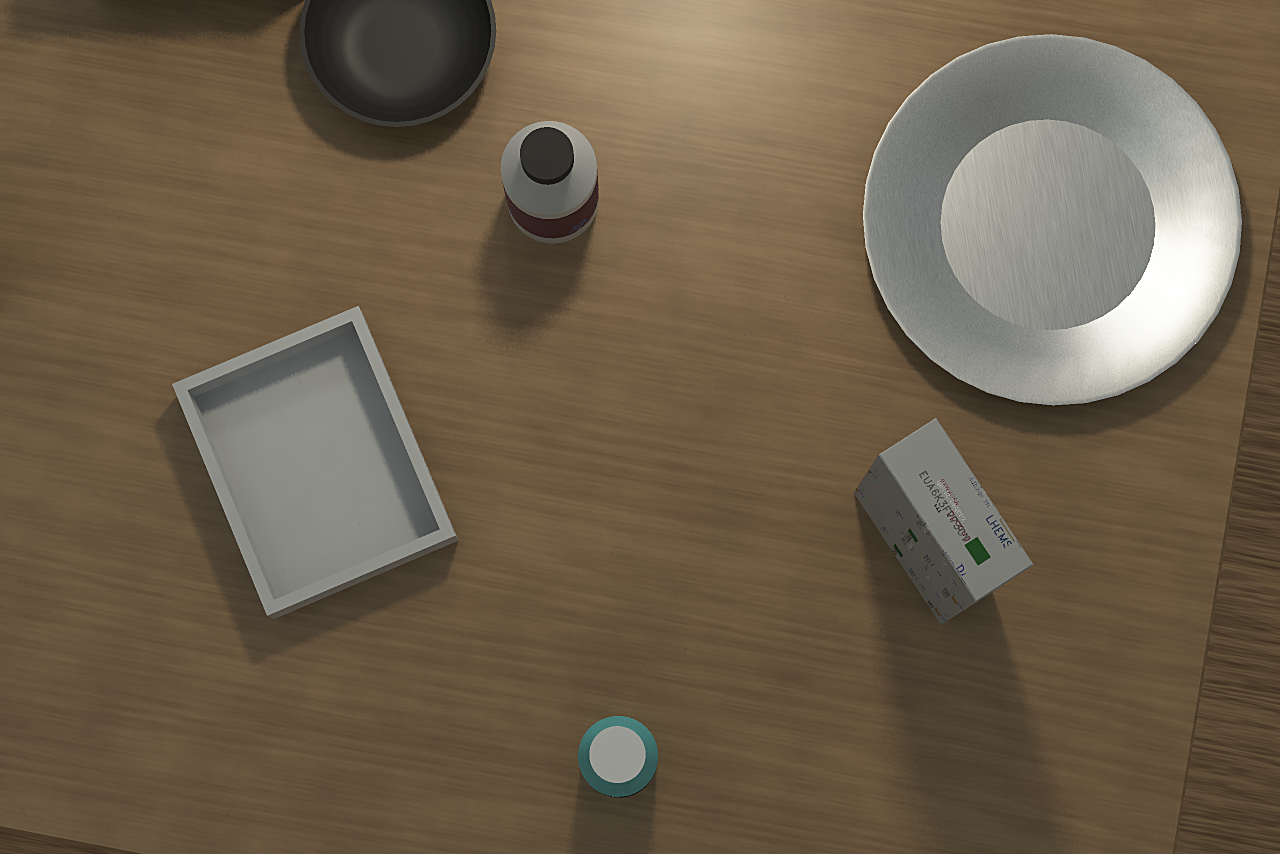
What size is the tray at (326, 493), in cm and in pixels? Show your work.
Actual size ≈ 15.0 cm
Edge pixels: (264, 345), (364, 580)
Size in the image = √((364 − 264)² + (580 − 345)²) = 255 px
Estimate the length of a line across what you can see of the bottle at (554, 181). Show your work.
Actual size ≈ 5.4 cm
Edge pixels: (503, 185), (597, 178)
Size in the image = √((597 − 503)² + (185 − 178)²) = 94 px
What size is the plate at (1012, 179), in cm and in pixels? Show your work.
Actual size ≈ 22.2 cm
Edge pixels: (919, 86), (1185, 352)
Size in the image = √((1185 − 919)² + (352 − 86)²) = 376 px
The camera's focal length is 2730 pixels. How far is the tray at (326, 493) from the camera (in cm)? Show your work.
Distance from the camera = focal length × actual size / size in the image = 2730 × 15.0 / 255 = 160.6 cm
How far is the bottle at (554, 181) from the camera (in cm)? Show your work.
Distance from the camera = focal length × actual size / size in the image = 2730 × 5.4 / 94 = 156.8 cm
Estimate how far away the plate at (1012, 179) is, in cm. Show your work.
Distance from the camera = focal length × actual size / size in the image = 2730 × 22.2 / 376 = 161.2 cm
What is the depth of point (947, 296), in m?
1.615
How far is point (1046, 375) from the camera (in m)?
1.602
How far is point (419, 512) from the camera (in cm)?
160.2
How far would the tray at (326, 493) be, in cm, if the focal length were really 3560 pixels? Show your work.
Distance from the camera = focal length × actual size / size in the image = 3560 × 15.0 / 255 = 209.4 cm
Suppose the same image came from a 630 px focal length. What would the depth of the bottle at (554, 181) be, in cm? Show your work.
Distance from the camera = focal length × actual size / size in the image = 630 × 5.4 / 94 = 36.2 cm
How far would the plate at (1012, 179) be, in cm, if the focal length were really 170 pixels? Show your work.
Distance from the camera = focal length × actual size / size in the image = 170 × 22.2 / 376 = 10.0 cm
